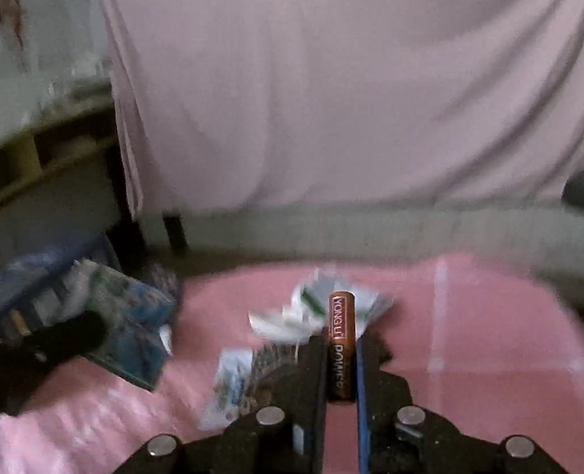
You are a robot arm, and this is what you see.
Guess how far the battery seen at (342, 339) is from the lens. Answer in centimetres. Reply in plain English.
The camera sees the battery seen at (342, 339) at a depth of 11.5 centimetres.

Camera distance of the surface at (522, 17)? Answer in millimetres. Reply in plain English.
From the viewpoint of this photo, the surface at (522, 17) is 654 millimetres away.

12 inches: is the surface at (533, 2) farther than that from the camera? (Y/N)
Y

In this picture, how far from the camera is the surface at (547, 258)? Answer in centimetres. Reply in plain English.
The surface at (547, 258) is at a depth of 95.6 centimetres.

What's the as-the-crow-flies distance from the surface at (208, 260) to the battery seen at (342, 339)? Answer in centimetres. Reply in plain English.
The straight-line distance between the surface at (208, 260) and the battery seen at (342, 339) is 134.1 centimetres.

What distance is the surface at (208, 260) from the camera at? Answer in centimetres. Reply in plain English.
The surface at (208, 260) has a depth from the camera of 140.5 centimetres.

